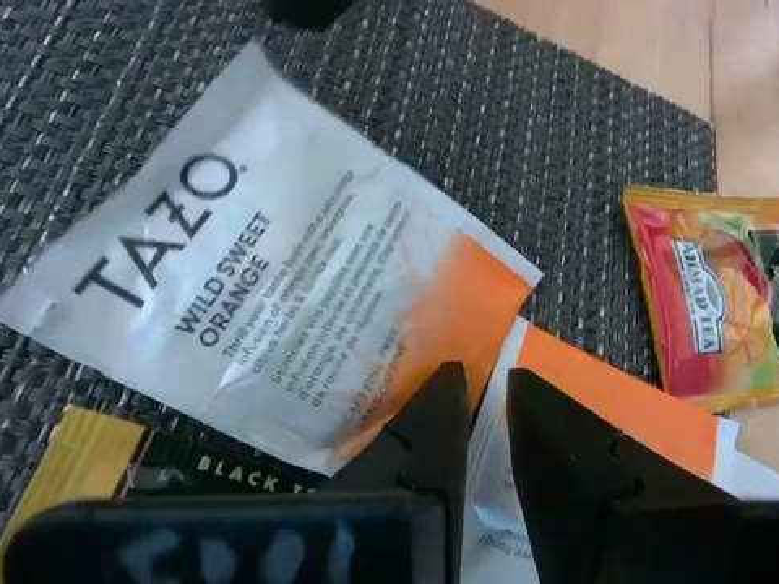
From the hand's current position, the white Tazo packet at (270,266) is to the left.
